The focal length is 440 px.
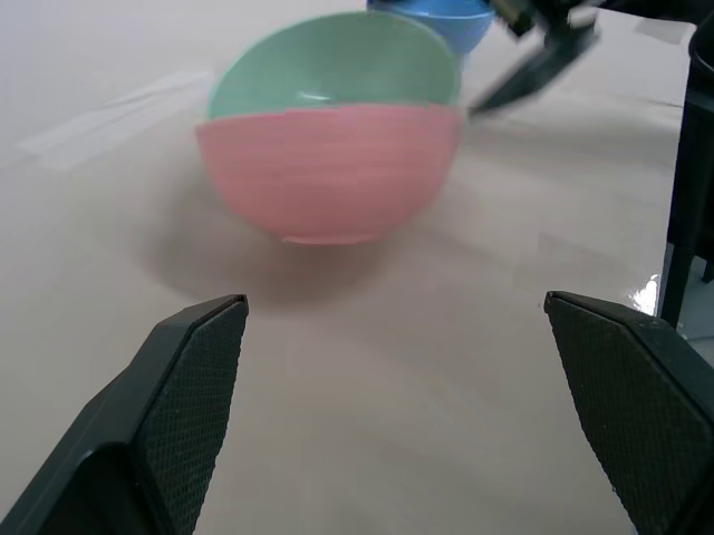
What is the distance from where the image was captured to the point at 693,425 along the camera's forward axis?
0.194 ft

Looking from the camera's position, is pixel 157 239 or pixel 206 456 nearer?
pixel 206 456

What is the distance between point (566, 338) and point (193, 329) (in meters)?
0.076

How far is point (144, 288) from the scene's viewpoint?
218 mm

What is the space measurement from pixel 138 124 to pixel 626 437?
0.364 metres

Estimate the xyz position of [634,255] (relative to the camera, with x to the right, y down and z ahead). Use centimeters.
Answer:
(16.2, -0.8, 25.5)

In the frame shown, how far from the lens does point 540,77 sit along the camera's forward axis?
0.211m

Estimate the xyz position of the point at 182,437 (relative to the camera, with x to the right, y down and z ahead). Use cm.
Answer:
(-2.6, 2.5, 6.6)

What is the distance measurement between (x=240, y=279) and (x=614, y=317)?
0.178 metres

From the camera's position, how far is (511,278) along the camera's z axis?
9.29 inches

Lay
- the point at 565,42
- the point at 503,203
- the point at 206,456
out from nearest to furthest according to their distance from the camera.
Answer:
the point at 206,456
the point at 565,42
the point at 503,203

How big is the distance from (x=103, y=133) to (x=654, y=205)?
392mm

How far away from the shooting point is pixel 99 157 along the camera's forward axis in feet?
0.986

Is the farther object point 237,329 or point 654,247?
point 654,247

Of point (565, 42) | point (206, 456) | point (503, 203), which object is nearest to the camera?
point (206, 456)

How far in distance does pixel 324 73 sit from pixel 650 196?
23.4cm

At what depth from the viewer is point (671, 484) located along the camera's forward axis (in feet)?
0.203

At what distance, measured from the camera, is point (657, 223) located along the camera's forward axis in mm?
276

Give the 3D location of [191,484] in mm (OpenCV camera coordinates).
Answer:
(-26, 34, 68)

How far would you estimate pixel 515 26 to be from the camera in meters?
0.222

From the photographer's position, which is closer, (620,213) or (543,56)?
(543,56)

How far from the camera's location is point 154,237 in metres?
0.243

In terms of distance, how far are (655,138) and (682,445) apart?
37.7 cm
